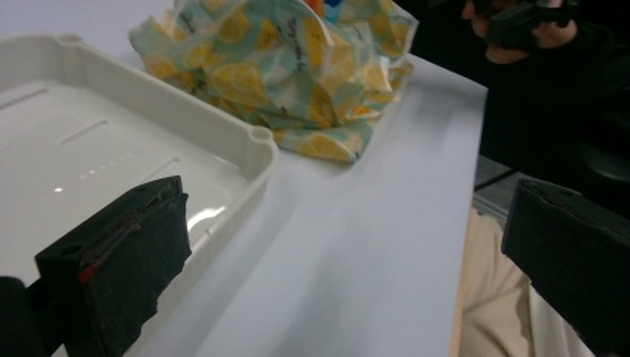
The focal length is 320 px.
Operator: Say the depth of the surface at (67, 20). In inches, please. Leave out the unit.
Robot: 12.9
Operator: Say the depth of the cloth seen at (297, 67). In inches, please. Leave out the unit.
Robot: 8.5
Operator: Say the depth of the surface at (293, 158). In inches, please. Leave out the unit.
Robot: 10.4
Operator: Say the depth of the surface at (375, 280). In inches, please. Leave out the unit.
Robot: 8.0
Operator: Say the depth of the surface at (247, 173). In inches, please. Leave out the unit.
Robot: 9.0
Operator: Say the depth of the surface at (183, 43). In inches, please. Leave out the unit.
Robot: 9.0
